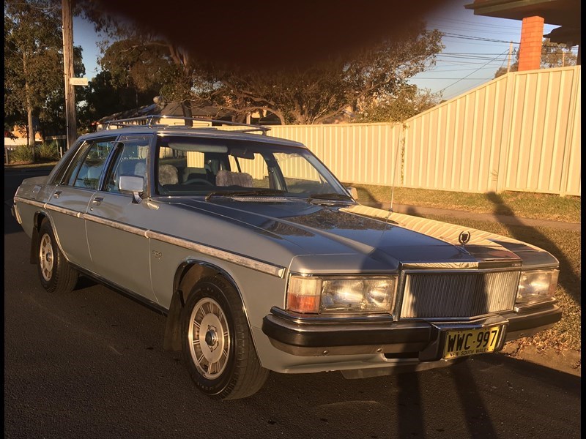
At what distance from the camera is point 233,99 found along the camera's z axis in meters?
28.4

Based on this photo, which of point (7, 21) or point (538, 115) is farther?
point (7, 21)

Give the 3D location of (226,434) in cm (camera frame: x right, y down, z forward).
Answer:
(-37, 120, 297)

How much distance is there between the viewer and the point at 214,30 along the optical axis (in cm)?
1759

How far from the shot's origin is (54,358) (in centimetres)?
394

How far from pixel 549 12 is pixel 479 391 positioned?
594 inches

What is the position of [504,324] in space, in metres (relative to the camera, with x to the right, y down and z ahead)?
(1.24, 0.62, 3.14)

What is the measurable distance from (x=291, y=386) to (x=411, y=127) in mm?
12640

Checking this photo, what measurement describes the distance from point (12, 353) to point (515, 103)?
1172 cm

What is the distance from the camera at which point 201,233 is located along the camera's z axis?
3.43 m

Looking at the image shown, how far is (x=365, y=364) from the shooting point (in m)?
2.96

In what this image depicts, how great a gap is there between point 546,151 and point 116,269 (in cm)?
1046

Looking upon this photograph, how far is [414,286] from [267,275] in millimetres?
808

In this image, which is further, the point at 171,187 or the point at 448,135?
the point at 448,135

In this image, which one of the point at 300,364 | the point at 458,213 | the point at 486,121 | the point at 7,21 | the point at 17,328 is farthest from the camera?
the point at 7,21

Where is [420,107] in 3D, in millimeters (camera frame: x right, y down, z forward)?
(5539, -4873, 23109)

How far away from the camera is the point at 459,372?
13.1ft

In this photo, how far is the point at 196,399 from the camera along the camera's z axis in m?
3.37

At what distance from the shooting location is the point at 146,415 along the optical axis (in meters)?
3.15

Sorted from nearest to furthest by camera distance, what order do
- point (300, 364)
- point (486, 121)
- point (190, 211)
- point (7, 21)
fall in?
point (300, 364) < point (190, 211) < point (486, 121) < point (7, 21)

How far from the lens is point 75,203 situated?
506 cm

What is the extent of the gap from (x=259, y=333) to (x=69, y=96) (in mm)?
16840

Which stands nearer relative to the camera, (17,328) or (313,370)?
(313,370)
